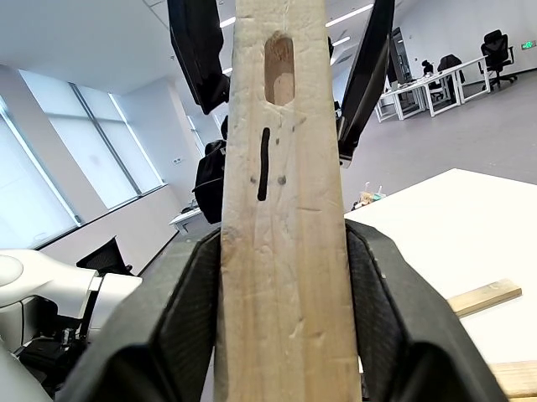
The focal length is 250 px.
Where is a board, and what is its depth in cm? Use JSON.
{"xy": [286, 342], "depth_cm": 7.3}
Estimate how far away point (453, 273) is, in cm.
41.7
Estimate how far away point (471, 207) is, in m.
0.56
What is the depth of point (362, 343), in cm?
6.9
